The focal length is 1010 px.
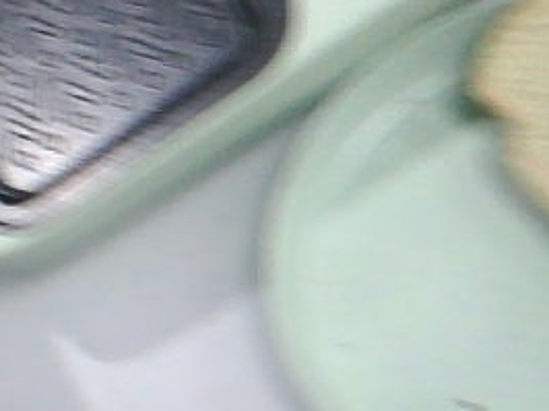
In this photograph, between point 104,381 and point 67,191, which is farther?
point 104,381

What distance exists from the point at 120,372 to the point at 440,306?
12.1cm

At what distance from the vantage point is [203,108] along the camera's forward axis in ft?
1.135

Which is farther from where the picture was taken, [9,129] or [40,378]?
[40,378]

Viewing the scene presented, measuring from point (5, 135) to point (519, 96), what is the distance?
18.2 centimetres

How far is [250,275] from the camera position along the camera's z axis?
388 millimetres

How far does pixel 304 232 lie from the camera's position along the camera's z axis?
380mm

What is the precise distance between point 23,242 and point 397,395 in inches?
5.51

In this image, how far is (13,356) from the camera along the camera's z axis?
39.6 centimetres

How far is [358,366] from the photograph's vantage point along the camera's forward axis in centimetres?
36.5

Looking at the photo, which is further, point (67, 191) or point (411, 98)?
point (411, 98)

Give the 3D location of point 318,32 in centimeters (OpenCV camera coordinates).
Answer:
(1.4, -5.7, 34.8)

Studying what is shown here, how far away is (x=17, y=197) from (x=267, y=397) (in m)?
0.116

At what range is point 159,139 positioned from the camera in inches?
13.61

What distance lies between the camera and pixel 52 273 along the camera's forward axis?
0.405 meters

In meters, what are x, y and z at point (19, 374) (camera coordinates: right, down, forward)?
(-0.101, 0.067, 0.393)

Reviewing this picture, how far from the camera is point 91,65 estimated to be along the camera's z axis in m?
0.365

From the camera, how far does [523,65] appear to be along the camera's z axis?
0.376 m

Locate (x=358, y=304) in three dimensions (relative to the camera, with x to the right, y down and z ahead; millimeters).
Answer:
(30, 36, 372)

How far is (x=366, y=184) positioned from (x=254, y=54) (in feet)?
0.229

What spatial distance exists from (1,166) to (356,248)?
0.436ft
